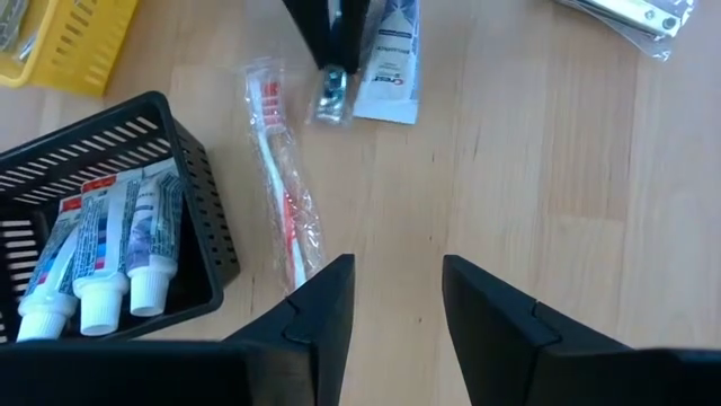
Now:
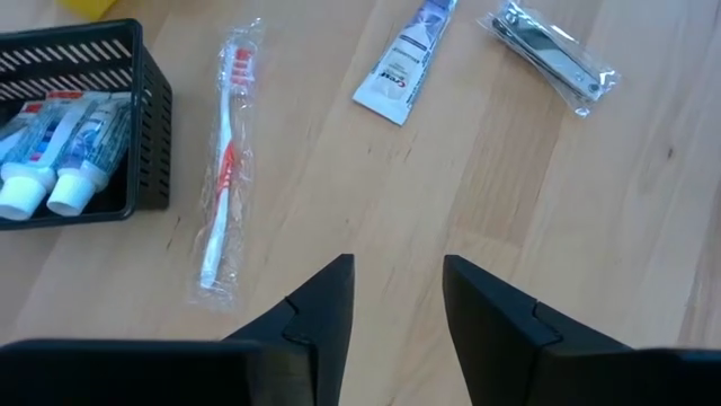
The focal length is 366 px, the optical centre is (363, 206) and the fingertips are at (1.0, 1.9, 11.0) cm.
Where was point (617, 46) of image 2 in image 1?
out of view
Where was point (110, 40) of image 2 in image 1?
[134, 118]
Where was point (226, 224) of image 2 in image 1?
[306, 276]
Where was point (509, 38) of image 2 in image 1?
out of view
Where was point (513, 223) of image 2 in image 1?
[609, 197]
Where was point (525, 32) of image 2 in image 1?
out of view
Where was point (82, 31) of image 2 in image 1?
[102, 118]
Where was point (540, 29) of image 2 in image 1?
out of view
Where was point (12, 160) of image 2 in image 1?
[79, 274]
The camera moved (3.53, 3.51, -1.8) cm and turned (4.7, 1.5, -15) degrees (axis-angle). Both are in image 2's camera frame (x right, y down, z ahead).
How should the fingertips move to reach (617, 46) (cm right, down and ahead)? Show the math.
Match in image 1: out of view, so can't triangulate
Depth ≈ 22.9 cm
Right of the camera ≈ 16.1 cm
Down from the camera ≈ -10.1 cm
From the fingertips = (right, down, depth) - fingertips = (16.1, -10.1, 22.9) - (1.0, 1.9, 11.0) = (15.1, -12.0, 11.9) cm
Would the fingertips close on that exact spot? no
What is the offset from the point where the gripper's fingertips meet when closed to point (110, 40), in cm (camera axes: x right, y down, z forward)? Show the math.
Match in image 1: (134, 118)
Lens distortion: small
Corrected for the turn = (134, 118) rotated by (-4.7, -1.5, 15) degrees = (153, 91)
Disparity in y = 91 - 40 = 51 px
Pixels from centre = 91 - 206 = -115 px
Depth = (focal length * move down - pixels from centre * move ahead) / disparity = (366 * 3.51 - (-115) * (-1.8)) / 51 = (1284.66 - 207) / 51 = 1077.66 / 51 = 21.1 cm
Right of the camera ≈ -14.8 cm
Down from the camera ≈ -9.7 cm
From the fingertips = (right, down, depth) - fingertips = (-14.8, -9.7, 21.1) - (1.0, 1.9, 11.0) = (-15.8, -11.6, 10.1) cm
Would the fingertips close on that exact spot? no
